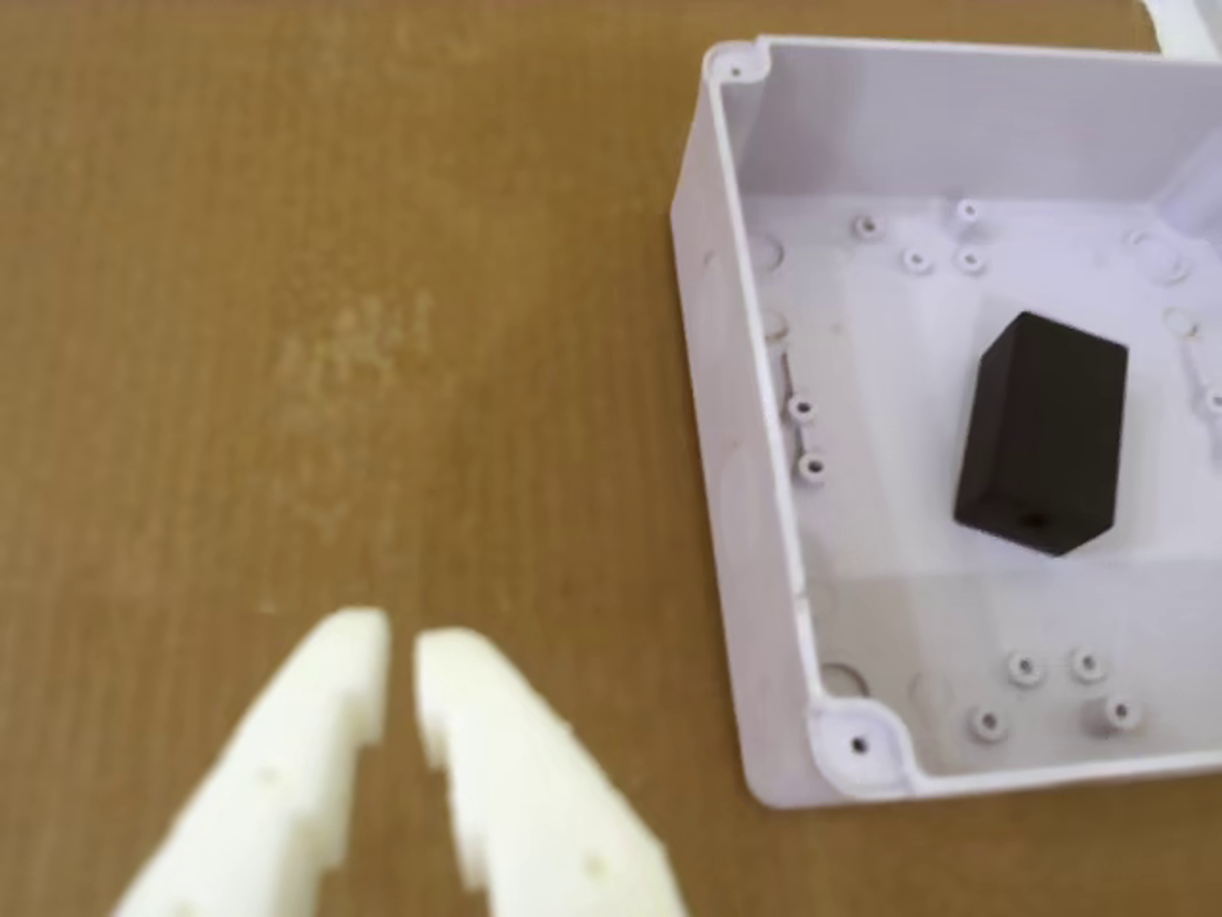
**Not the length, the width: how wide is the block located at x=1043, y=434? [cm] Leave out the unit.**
2.4

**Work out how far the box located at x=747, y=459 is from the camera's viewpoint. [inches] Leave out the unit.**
9.3

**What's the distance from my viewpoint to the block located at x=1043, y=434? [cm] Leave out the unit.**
25.2

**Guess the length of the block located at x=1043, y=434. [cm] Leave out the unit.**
3.7

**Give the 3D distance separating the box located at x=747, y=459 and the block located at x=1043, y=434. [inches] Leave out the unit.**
2.0

